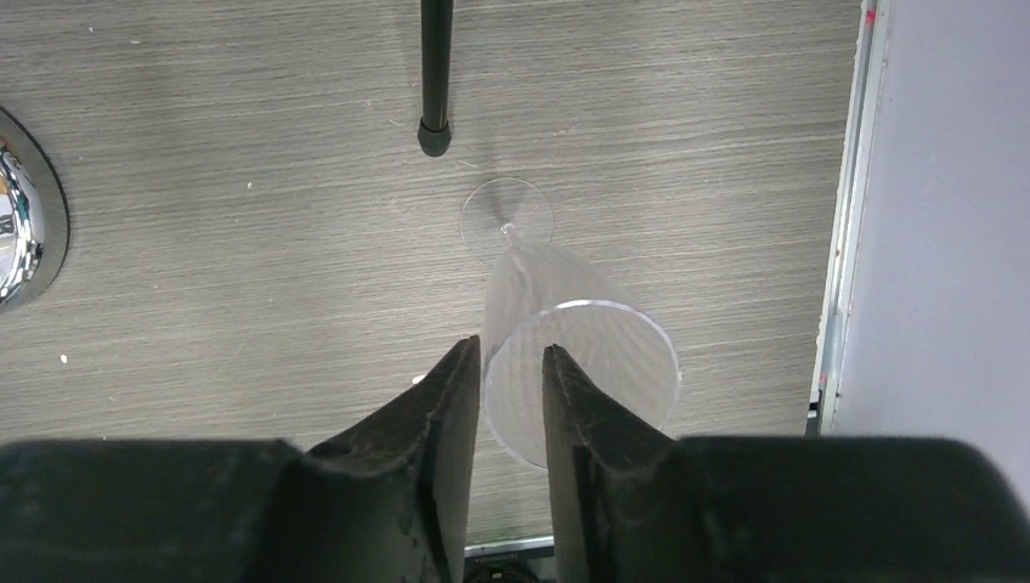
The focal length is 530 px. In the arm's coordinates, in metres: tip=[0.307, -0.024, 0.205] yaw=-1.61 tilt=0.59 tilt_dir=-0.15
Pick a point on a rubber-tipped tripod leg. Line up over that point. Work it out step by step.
Rubber-tipped tripod leg: pixel (437, 142)
Going straight down, the gripper lands at: (489, 231)
Offset right in the picture ≈ -0.030 m
Offset up in the picture ≈ 0.055 m
Picture right, in the arm's axes = (cos(yaw), sin(yaw)) = (cos(-1.61), sin(-1.61)) = (-0.039, -0.999)
Picture up, in the arm's axes = (-sin(yaw), cos(yaw)) = (0.999, -0.039)
Move = offset right × picture right + offset up × picture up = -0.030 × (-0.039, -0.999) + 0.055 × (0.999, -0.039) = (0.056, 0.028) m
Target = tip + move = (0.307, -0.024) + (0.056, 0.028) = (0.363, 0.004) m
Length of the move = √(0.056² + 0.028²) = 0.063 m
Lined up before moving (within 0.02 m)? 0.063 ≥ 0.02, so no
